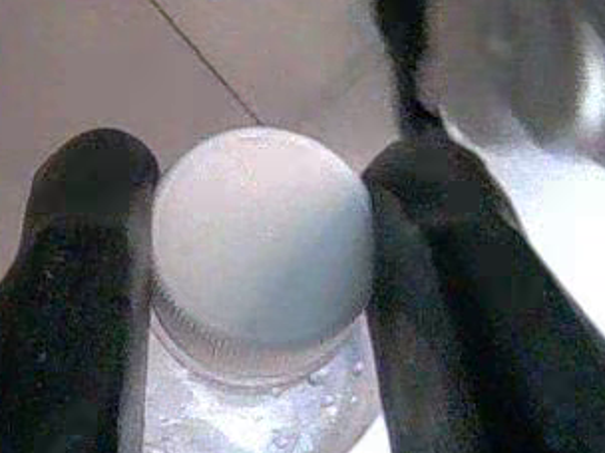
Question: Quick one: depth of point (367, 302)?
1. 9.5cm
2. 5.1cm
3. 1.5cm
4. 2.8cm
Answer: 1. 9.5cm

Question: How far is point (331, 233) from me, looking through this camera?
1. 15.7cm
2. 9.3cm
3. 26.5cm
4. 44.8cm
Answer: 2. 9.3cm

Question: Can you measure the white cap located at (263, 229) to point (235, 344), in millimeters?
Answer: 13mm

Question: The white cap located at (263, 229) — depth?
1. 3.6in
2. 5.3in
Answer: 1. 3.6in

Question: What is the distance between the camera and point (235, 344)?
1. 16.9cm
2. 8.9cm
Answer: 2. 8.9cm

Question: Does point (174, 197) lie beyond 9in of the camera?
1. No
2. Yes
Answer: 1. No

